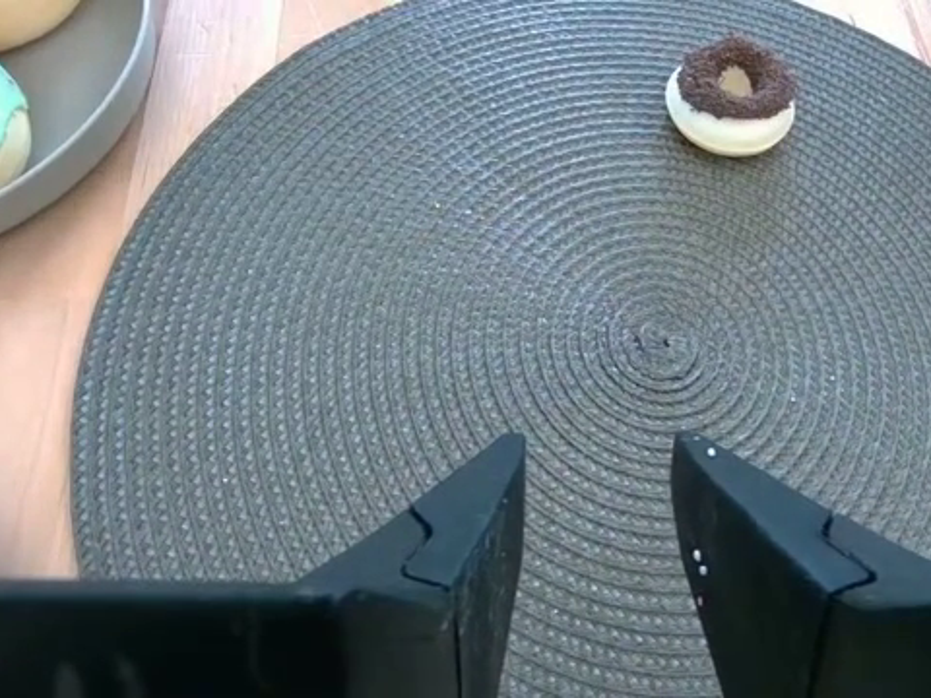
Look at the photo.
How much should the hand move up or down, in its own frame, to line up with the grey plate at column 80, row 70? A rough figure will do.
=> Up: 8 cm
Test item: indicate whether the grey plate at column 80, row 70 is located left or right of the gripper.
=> Left
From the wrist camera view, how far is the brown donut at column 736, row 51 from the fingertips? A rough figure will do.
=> 20 cm
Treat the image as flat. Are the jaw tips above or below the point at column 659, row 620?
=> Above
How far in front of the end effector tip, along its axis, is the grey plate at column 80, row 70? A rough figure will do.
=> 16 cm
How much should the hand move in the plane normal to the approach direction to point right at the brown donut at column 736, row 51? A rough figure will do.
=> Right: 6 cm / up: 8 cm
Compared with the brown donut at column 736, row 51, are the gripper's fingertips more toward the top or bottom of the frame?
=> Bottom
